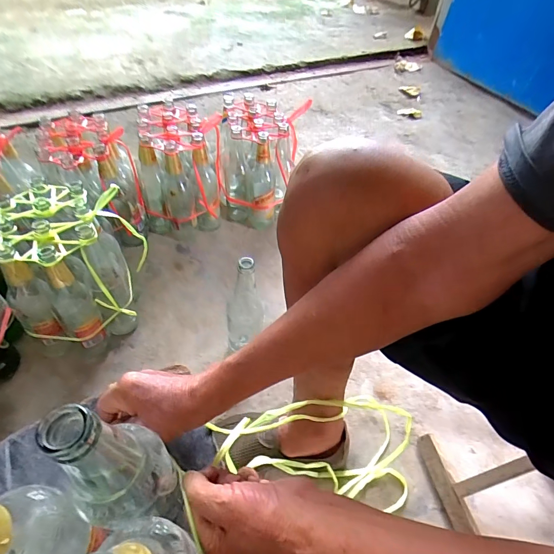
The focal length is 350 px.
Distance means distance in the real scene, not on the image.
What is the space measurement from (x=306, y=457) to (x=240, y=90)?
1.64 meters

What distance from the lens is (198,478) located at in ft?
1.07

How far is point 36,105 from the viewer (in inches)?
57.06

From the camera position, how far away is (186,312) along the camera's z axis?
824 mm

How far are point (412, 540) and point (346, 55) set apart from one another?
2256 millimetres

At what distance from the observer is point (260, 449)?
55.9 centimetres

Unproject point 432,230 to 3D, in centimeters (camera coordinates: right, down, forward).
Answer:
(12.1, -3.6, 27.4)

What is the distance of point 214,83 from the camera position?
1701 mm

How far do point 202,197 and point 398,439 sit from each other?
2.365 ft

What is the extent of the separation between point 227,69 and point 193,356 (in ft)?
5.14

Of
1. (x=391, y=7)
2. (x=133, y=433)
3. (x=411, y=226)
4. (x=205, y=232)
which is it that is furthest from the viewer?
(x=391, y=7)

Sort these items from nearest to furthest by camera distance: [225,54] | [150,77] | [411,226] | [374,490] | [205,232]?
[411,226], [374,490], [205,232], [150,77], [225,54]

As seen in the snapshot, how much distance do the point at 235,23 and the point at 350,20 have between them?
0.75m

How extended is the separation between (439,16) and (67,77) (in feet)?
7.09

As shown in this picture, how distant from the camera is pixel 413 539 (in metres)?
0.25

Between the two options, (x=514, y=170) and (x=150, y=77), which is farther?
(x=150, y=77)

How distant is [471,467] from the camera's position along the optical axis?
0.65 m

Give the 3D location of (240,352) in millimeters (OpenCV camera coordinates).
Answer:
(-35, 73, 339)

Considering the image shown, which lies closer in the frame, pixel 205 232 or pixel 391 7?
pixel 205 232

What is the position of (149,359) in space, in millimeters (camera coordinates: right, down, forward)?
(-269, 174, 744)

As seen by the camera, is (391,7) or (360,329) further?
(391,7)

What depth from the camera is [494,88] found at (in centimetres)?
188.8

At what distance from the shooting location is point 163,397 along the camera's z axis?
353 millimetres
